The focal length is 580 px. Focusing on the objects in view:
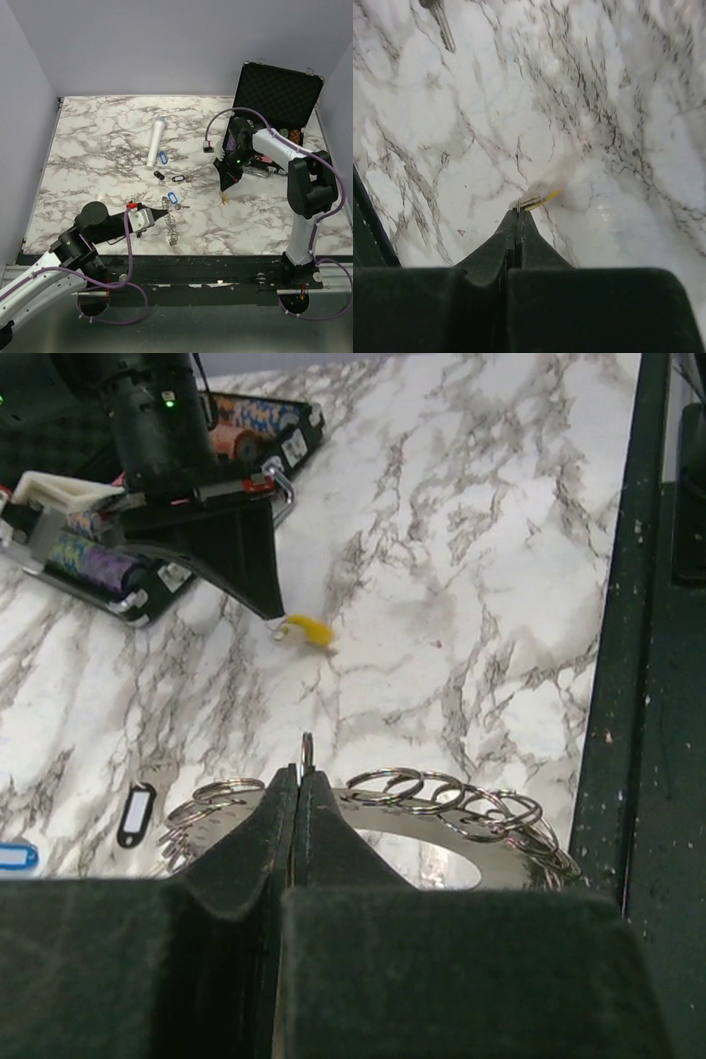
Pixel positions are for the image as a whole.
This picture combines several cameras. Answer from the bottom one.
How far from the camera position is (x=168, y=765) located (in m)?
0.424

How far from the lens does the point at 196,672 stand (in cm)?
47.0

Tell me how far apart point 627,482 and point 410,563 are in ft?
0.607

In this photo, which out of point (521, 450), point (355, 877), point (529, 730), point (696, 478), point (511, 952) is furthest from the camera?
point (521, 450)

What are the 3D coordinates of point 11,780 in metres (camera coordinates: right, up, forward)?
(-0.280, -0.061, 0.455)

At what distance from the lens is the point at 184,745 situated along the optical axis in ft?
1.415

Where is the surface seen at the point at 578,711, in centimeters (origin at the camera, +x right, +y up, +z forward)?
(14.2, -0.3, 37.0)

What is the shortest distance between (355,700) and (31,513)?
231 mm

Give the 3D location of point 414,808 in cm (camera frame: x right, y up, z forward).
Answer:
(1.7, -2.8, 16.1)

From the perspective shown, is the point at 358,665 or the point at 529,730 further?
the point at 358,665

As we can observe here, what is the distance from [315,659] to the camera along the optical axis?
447 millimetres

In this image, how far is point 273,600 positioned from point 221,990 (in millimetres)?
364

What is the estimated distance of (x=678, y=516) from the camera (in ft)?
1.411

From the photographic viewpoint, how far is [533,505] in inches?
18.96

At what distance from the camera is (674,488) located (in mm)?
455

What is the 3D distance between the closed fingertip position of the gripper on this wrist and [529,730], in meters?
0.254

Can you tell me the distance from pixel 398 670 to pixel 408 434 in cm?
29.5

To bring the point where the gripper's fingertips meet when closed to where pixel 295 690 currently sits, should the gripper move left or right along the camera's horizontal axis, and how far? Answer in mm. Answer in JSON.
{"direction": "left", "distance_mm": 30}

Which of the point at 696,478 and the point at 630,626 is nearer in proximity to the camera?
the point at 630,626

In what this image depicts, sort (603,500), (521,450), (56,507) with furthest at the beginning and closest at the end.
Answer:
1. (521,450)
2. (603,500)
3. (56,507)

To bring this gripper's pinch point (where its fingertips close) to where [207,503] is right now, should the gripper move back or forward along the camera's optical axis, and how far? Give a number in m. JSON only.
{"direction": "forward", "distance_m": 0.189}

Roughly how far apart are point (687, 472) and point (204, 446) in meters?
0.351

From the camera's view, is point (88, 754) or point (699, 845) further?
point (88, 754)

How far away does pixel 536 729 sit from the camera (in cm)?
37.0

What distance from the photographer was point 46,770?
1.481 ft

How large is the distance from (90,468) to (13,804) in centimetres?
39.4

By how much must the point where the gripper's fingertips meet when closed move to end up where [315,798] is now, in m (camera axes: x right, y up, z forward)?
(0.005, 0.001, -0.027)
